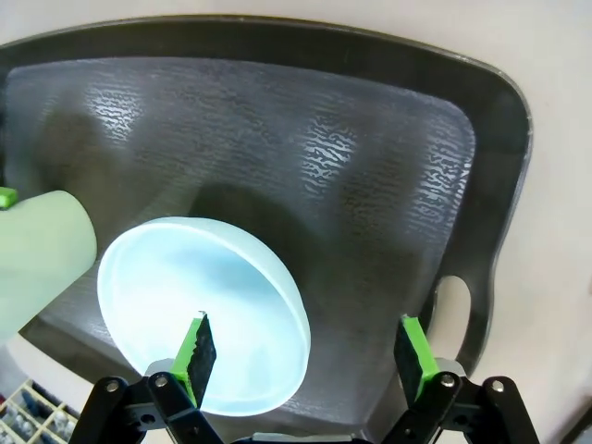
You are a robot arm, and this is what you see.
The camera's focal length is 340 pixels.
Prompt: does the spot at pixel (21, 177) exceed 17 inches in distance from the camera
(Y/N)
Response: N.

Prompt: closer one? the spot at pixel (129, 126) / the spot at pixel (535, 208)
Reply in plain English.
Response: The spot at pixel (535, 208) is closer to the camera.

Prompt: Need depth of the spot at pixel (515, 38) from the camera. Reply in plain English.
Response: It's about 4.3 inches away.

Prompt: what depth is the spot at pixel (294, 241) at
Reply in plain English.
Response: About 7.1 inches from the camera.

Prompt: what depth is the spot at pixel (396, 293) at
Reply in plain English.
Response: 6.8 inches from the camera.

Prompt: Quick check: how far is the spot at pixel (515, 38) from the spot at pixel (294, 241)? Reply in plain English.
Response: Around 6.0 inches.

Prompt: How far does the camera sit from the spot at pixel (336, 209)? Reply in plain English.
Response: The depth is 6.6 inches.

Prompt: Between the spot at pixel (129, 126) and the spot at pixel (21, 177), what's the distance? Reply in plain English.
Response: Looks like 6.4 inches.

